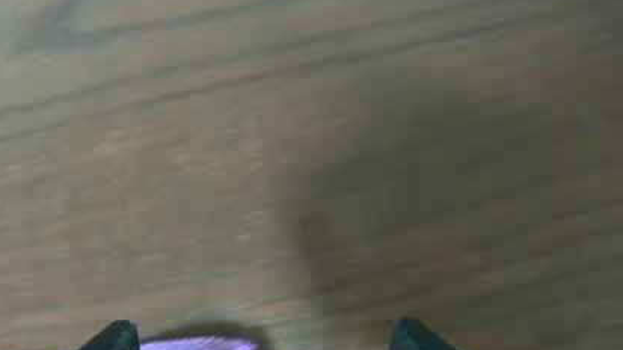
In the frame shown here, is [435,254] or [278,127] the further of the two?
[278,127]

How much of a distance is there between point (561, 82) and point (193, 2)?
0.13 m

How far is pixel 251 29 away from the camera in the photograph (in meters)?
0.17

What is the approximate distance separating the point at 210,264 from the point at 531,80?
0.366ft

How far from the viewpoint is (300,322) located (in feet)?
0.47

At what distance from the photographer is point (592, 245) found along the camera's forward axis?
0.444ft

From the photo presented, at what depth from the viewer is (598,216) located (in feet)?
0.45

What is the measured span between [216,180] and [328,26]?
0.07 meters

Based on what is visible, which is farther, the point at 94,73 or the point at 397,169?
the point at 94,73

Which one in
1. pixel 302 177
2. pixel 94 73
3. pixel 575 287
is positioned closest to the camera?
pixel 575 287

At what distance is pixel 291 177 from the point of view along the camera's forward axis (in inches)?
6.18

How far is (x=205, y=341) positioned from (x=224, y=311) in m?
0.01

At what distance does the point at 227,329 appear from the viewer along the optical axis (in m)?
0.15

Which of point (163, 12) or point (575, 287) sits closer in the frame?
point (575, 287)

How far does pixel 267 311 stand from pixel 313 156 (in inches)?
1.98

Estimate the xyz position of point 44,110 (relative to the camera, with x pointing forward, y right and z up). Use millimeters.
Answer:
(186, -107, 26)

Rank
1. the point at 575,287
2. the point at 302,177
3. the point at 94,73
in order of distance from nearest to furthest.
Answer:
the point at 575,287 → the point at 302,177 → the point at 94,73

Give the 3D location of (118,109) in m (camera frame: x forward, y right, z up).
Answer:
(0.178, -0.073, 0.025)

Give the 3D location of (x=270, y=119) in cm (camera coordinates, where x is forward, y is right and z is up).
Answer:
(16.4, -1.4, 1.8)

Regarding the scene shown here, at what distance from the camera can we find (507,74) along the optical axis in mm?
152

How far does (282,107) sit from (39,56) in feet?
0.37

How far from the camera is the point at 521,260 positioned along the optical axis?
13.8cm

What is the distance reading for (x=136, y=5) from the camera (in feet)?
0.62
